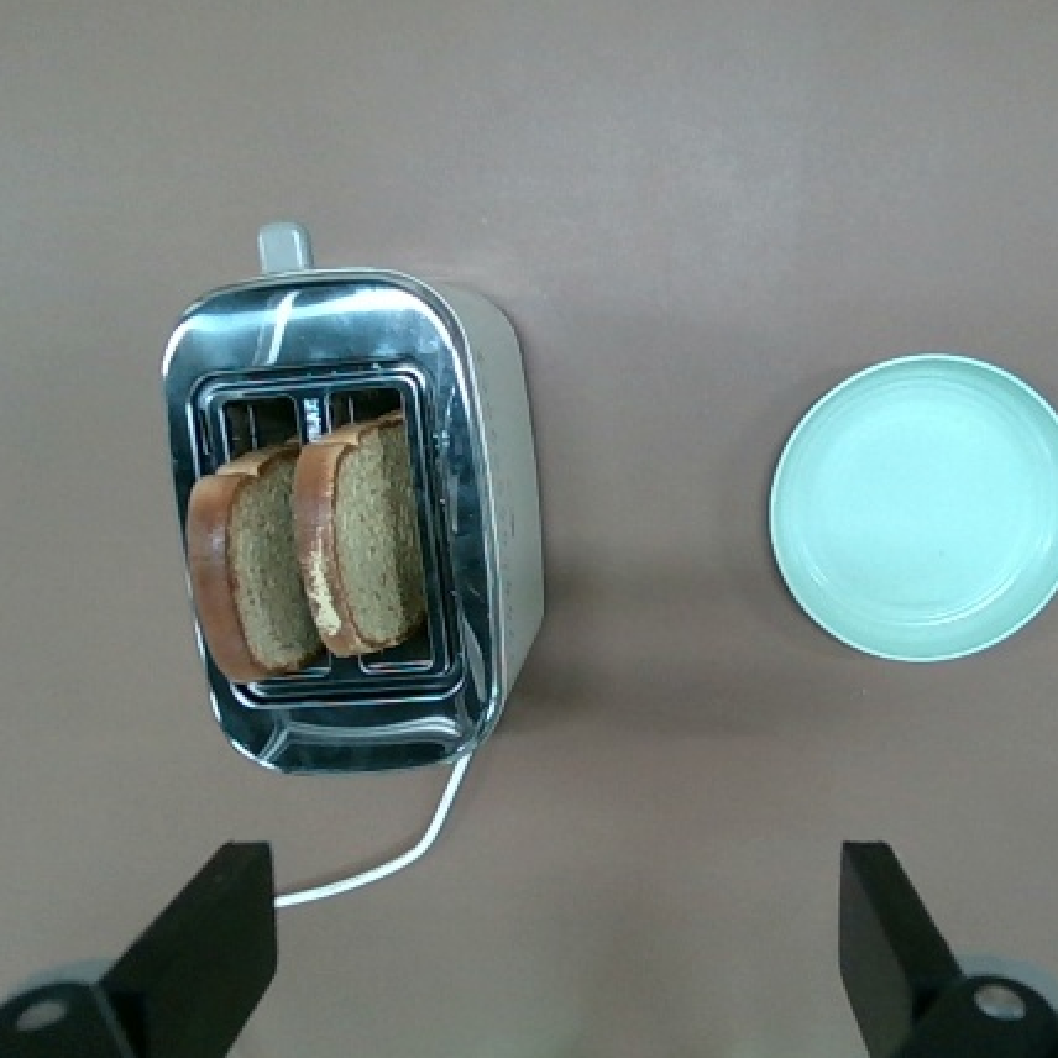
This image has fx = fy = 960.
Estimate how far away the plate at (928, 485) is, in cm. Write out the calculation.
True size ≈ 19.8 cm
Edge pixels: (815, 619), (1038, 396)
Apparent size = sqrt((1038 - 815)^2 + (619 - 396)^2) = 315 px
Distance from the camera = focal length * true size / apparent size = 960 * 19.8 / 315 = 60.3 cm
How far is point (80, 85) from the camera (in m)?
0.60
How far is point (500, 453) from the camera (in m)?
0.52
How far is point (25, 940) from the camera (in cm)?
71.3
